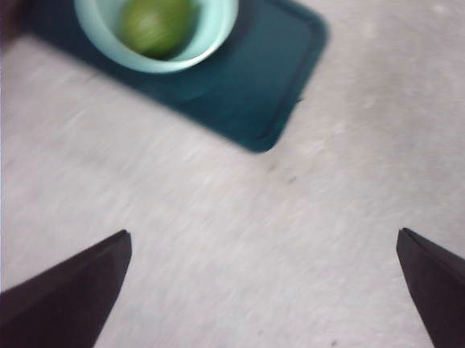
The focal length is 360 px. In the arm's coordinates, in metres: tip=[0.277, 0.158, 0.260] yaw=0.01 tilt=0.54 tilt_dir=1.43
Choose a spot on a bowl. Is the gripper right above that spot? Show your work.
Bowl: pixel (218, 2)
Going straight down, the gripper lands at: (241, 222)
Gap right in the image: about -0.027 m
Gap up in the image: about 0.196 m
Image right, in the arm's axes = (cos(yaw), sin(yaw)) = (cos(0.01), sin(0.01)) = (1.000, 0.010)
Image up, in the arm's axes = (-sin(yaw), cos(yaw)) = (-0.010, 1.000)
Move = gap right * image right + gap up * image up = -0.027 * (1.000, 0.010) + 0.196 * (-0.010, 1.000) = (-0.029, 0.196) m
New position = tip + move = (0.277, 0.158) + (-0.029, 0.196) = (0.248, 0.354) m
Length of the move = sqrt((-0.029)^2 + 0.196^2) = 0.198 m
Lined up (within 0.02 m)? 0.198 >= 0.02, so no
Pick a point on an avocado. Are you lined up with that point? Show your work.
Avocado: pixel (156, 14)
Going straight down, the gripper lands at: (241, 222)
Gap right in the image: about -0.078 m
Gap up in the image: about 0.176 m
Image right, in the arm's axes = (cos(yaw), sin(yaw)) = (cos(0.01), sin(0.01)) = (1.000, 0.010)
Image up, in the arm's axes = (-sin(yaw), cos(yaw)) = (-0.010, 1.000)
Move = gap right * image right + gap up * image up = -0.078 * (1.000, 0.010) + 0.176 * (-0.010, 1.000) = (-0.080, 0.175) m
New position = tip + move = (0.277, 0.158) + (-0.080, 0.175) = (0.197, 0.333) m
Length of the move = sqrt((-0.080)^2 + 0.175^2) = 0.192 m
Lined up (within 0.02 m)? 0.192 >= 0.02, so no
